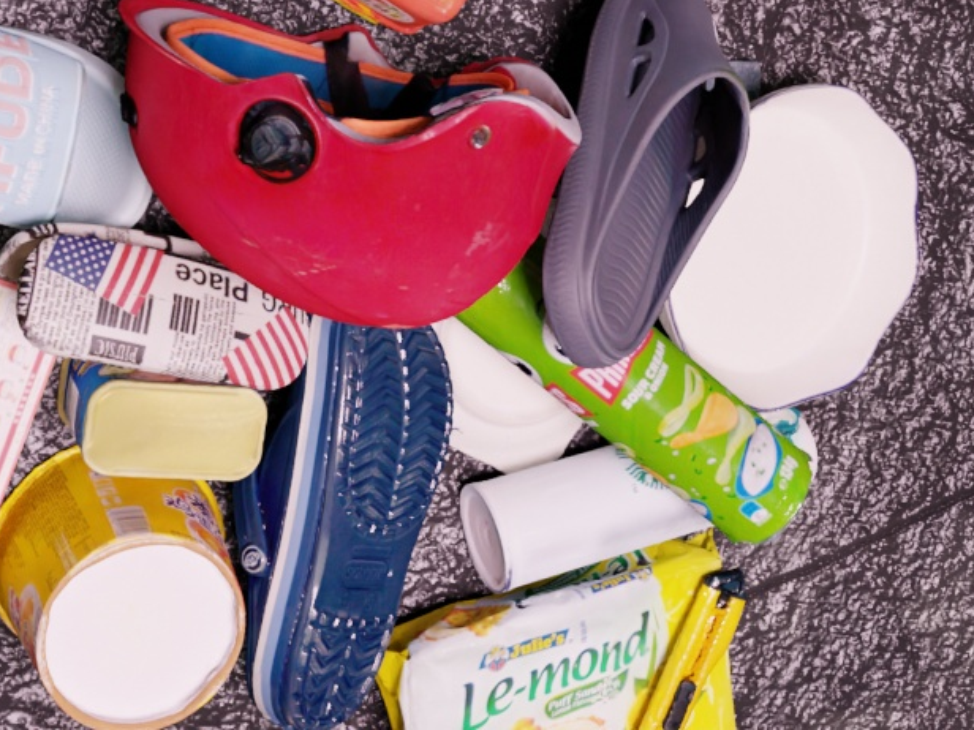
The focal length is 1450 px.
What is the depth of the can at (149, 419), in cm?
79.0
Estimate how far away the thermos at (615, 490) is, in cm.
90.1
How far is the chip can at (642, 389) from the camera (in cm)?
82.7
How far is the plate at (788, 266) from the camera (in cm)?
90.6
